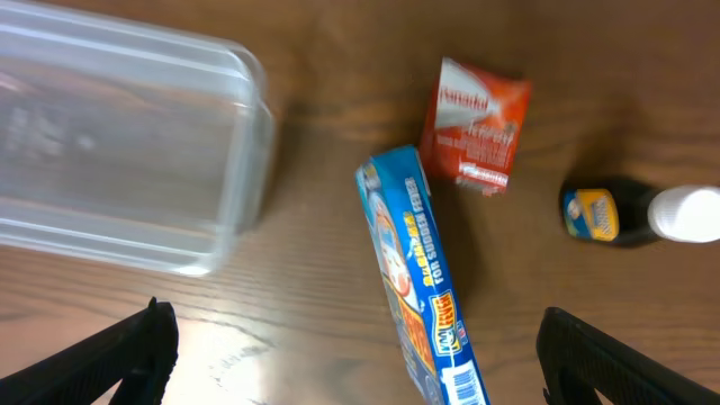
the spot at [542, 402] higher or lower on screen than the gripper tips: lower
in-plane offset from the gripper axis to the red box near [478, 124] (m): 0.088 to the right, then 0.011 up
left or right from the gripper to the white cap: right
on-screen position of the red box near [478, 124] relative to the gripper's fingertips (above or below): above
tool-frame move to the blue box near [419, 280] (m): 0.033 to the right, then 0.050 down, then 0.090 forward
